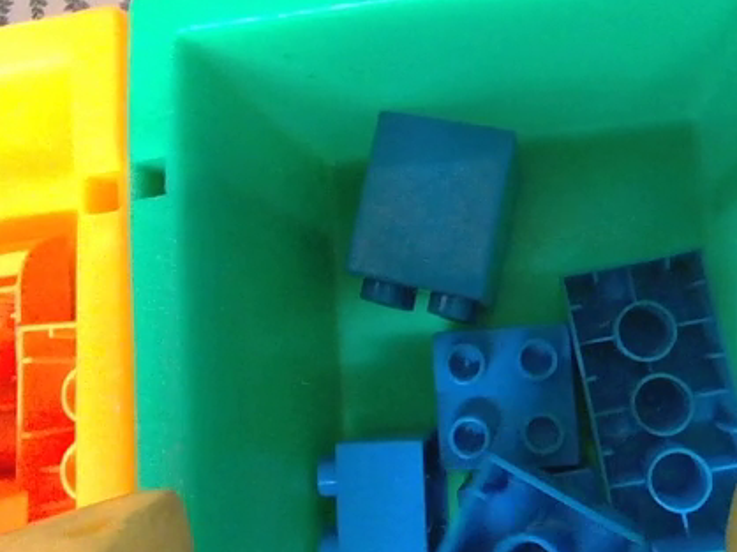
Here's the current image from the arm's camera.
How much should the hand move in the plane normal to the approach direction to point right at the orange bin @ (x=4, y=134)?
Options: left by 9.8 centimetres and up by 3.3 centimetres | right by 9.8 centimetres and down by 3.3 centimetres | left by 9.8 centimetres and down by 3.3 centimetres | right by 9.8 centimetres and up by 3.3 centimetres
left by 9.8 centimetres and up by 3.3 centimetres

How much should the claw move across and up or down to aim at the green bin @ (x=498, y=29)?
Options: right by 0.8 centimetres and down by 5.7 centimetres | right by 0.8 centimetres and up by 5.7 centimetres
right by 0.8 centimetres and up by 5.7 centimetres

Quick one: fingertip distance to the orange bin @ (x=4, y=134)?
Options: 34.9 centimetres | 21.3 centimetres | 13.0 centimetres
13.0 centimetres

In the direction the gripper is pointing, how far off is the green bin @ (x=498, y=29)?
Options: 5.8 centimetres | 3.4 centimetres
5.8 centimetres

